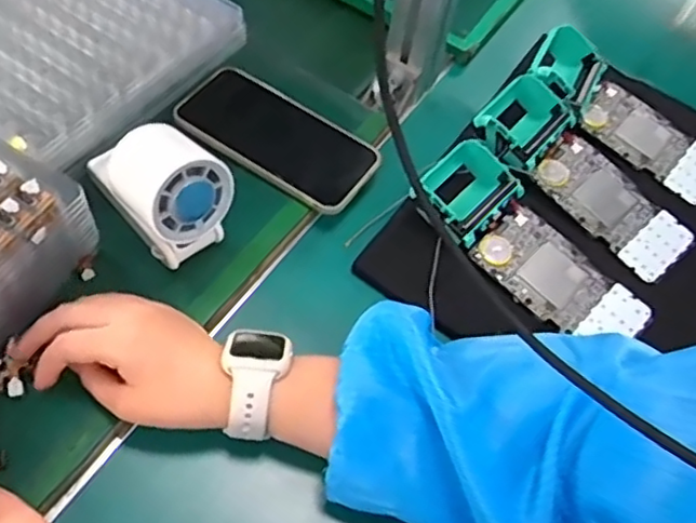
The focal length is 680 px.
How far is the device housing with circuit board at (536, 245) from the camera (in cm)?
50.6
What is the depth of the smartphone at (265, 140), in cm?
54.8
